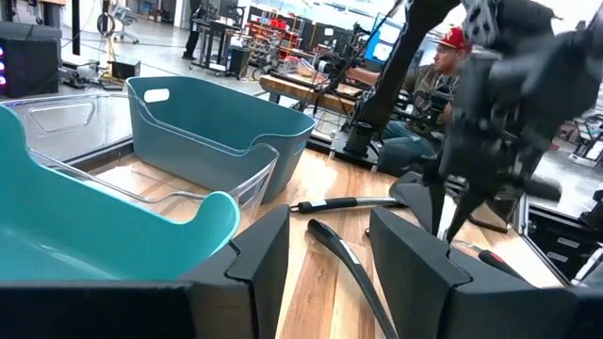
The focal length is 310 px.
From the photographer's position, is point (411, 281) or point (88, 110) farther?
point (88, 110)

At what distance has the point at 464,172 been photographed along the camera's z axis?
32.8 centimetres

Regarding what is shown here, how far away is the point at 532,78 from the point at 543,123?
1.84 inches

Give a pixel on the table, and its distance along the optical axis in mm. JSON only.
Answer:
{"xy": [316, 268], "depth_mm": 382}

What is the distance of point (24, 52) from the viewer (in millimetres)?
3136

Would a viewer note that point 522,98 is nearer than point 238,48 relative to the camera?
Yes

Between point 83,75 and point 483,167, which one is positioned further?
point 83,75

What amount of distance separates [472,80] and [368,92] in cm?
38.7

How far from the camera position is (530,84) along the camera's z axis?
257 mm

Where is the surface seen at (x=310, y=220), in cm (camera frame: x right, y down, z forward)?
(1.0, 7.1, 44.6)

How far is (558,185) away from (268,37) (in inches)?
161.57

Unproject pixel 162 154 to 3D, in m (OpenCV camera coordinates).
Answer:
(-0.223, -0.027, 0.480)

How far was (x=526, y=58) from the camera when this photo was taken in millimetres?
267

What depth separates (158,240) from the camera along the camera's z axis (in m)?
0.261

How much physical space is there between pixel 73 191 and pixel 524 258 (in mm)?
743

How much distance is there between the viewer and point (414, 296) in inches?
2.93

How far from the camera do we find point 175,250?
260 millimetres

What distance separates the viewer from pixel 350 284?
37.2 centimetres
